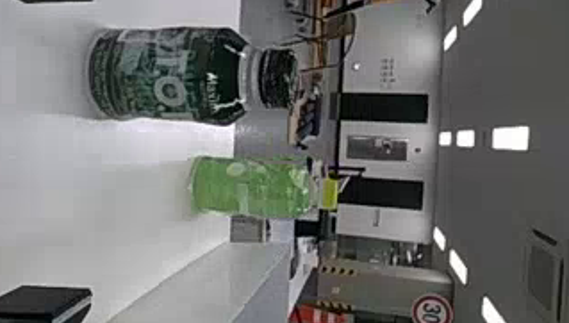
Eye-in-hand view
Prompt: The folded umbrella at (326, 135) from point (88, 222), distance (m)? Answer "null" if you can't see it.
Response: null

Prompt: Is point (116, 168) in excess of 0.66m from the lens? Answer yes or no.
Response: No.

Prompt: Quick one: depth of point (148, 129) (m)?
Response: Depth: 0.32m.

